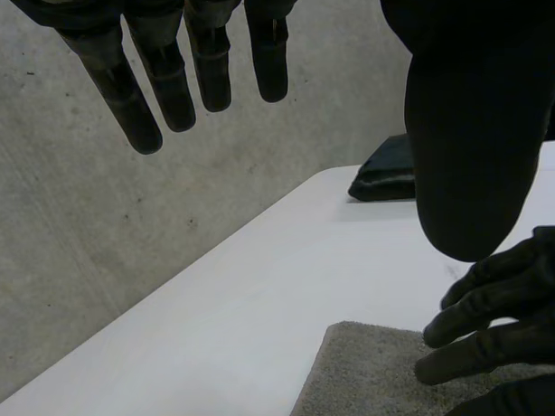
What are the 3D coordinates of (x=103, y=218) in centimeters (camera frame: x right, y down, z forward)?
(-31.1, 1.9, 62.7)

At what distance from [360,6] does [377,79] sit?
0.779 ft

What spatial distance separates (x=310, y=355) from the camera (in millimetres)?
373

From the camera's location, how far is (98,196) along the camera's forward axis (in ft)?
2.03

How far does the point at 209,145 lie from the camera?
30.61 inches

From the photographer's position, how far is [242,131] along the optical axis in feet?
2.76

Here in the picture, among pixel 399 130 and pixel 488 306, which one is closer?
pixel 488 306

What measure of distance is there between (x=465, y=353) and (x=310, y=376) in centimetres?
14.3

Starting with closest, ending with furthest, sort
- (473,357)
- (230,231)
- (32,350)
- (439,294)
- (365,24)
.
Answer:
(473,357)
(439,294)
(32,350)
(230,231)
(365,24)

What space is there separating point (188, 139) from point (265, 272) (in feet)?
1.12

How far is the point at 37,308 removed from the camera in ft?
1.83

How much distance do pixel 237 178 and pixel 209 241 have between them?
0.527 ft

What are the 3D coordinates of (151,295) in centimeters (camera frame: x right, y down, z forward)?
(-24.2, 16.8, 67.6)

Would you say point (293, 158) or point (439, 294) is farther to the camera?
point (293, 158)

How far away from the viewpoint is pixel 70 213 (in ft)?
1.94

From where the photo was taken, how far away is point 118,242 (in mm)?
645

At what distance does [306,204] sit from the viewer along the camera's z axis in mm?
804

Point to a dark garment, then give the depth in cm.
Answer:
(385, 175), 62.4 cm
